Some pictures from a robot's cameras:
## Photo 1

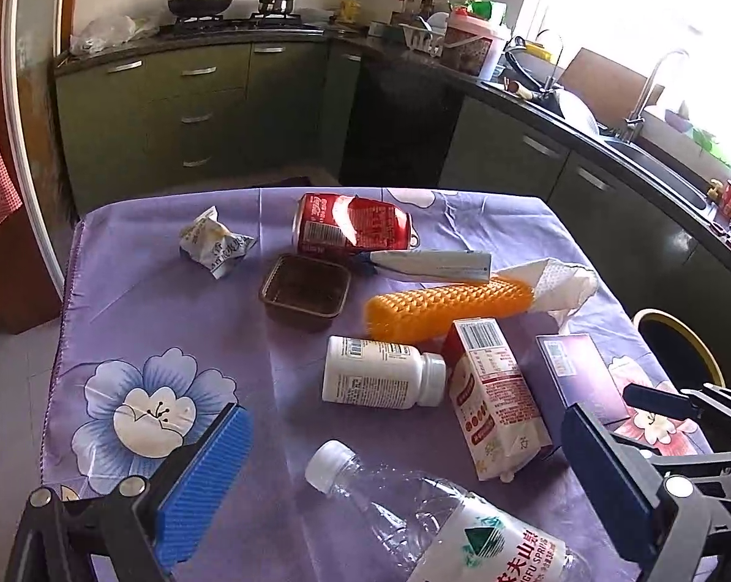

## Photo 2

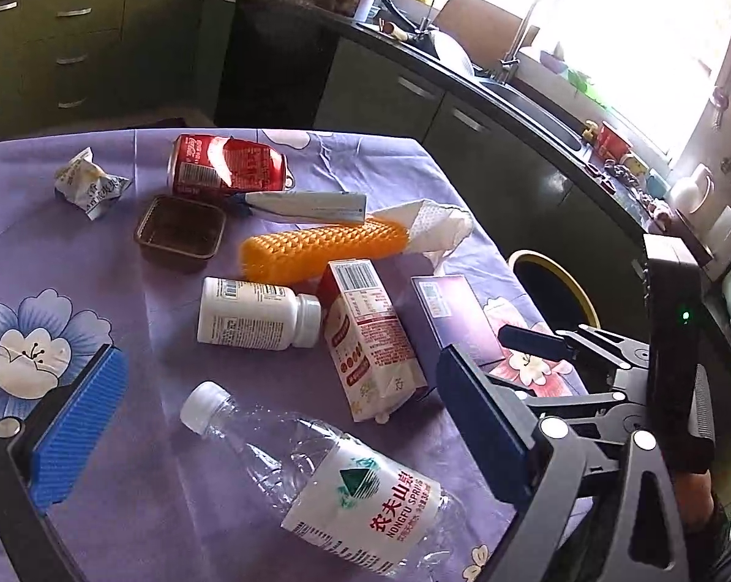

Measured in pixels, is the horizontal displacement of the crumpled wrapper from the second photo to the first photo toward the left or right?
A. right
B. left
A. right

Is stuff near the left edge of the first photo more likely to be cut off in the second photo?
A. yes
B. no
A. yes

